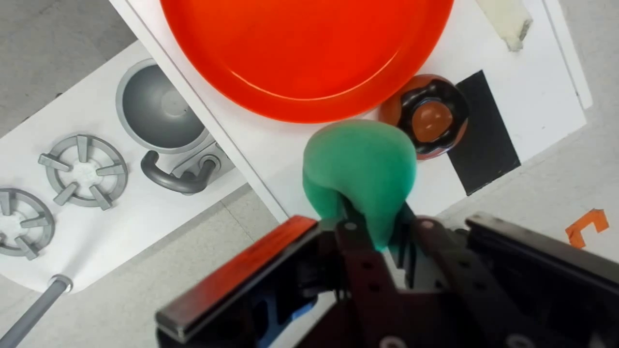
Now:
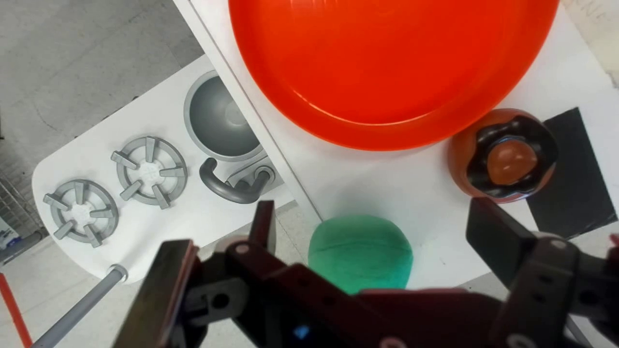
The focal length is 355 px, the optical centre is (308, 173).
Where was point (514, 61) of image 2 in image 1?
[426, 31]
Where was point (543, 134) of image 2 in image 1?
[455, 95]
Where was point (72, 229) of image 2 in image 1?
[2, 243]
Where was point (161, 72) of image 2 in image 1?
[83, 67]
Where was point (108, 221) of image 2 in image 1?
[42, 229]
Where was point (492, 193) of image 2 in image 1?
[418, 150]
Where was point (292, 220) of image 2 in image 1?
[243, 208]
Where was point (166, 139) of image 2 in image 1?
[100, 136]
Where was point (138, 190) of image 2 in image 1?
[74, 193]
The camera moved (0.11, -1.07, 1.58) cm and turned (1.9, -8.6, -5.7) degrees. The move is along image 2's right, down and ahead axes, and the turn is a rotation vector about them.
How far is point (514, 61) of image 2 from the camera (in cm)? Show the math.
Same point in image 1: (426, 31)
Lens distortion: small
With the camera's turn undone = (426, 31) rotated by (-1.9, 8.6, 5.7) degrees = (501, 51)
Disparity in x = 501 - 514 = -13 px
Pixels from centre = 501 - 308 = 193 px
Depth = (focal length * move right - pixels from centre * move ahead) / disparity = (355 * 0.11 - 193 * 1.58) / (-13) = (39.05 - 304.94) / (-13) = -265.89 / (-13) = 20.5 cm
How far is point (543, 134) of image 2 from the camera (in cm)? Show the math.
Same point in image 1: (455, 95)
Lens distortion: small
With the camera's turn undone = (455, 95) rotated by (-1.9, 8.6, 5.7) degrees = (528, 120)
Disparity in x = 528 - 543 = -15 px
Pixels from centre = 528 - 308 = 220 px
Depth = (focal length * move right - pixels from centre * move ahead) / disparity = (355 * 0.11 - 220 * 1.58) / (-15) = (39.05 - 347.6) / (-15) = -308.55 / (-15) = 20.6 cm
